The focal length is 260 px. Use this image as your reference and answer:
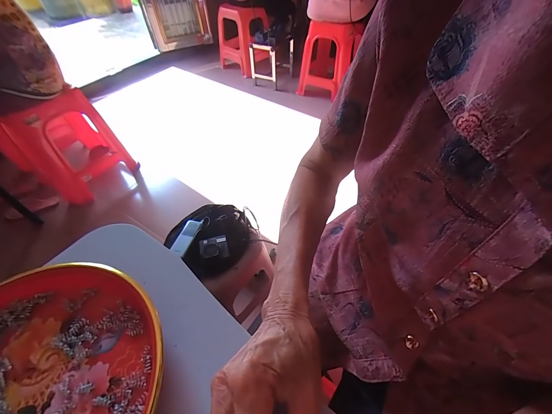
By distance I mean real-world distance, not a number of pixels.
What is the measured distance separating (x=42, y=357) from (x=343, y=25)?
194.0 cm

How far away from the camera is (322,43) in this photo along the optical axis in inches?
71.55

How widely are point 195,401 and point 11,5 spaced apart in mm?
1541

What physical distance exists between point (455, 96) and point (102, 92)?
2.82 m

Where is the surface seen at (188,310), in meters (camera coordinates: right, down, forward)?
(-0.089, 0.106, 0.265)

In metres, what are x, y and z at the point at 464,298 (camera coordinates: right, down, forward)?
(0.149, 0.072, 0.204)

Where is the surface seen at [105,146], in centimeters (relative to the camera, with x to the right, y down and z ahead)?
(-117.6, -41.9, 178.6)

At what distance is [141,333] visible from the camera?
24.3cm

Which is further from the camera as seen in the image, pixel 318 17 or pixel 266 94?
pixel 266 94

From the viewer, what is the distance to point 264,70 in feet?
7.38

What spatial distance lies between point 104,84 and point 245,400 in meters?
2.77

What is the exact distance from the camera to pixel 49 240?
4.617ft

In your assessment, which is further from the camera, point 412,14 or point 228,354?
point 228,354

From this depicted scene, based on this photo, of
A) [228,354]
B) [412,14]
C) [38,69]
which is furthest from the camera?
[38,69]

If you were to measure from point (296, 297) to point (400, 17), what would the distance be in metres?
0.23

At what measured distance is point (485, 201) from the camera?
17.6 cm

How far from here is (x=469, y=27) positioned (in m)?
0.16

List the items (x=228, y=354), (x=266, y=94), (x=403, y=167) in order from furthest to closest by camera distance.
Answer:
(x=266, y=94)
(x=228, y=354)
(x=403, y=167)

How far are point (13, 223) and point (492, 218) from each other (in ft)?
6.25

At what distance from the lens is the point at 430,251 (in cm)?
21.6

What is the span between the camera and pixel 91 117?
134.9 centimetres

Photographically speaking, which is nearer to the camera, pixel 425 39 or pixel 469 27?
pixel 469 27

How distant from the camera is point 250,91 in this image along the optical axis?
2281mm
